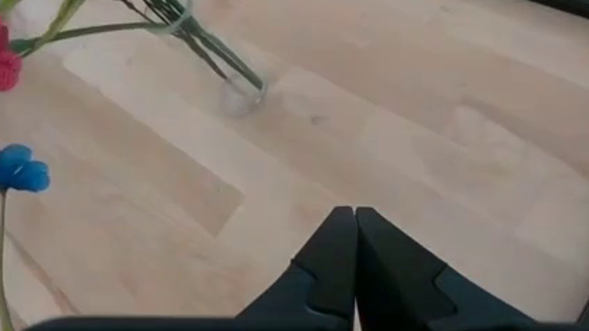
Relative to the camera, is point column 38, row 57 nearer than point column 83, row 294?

no

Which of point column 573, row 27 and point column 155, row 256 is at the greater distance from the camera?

point column 155, row 256

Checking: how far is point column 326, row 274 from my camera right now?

6.9 centimeters

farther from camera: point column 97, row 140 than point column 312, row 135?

yes

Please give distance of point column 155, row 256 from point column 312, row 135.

19.3 centimeters

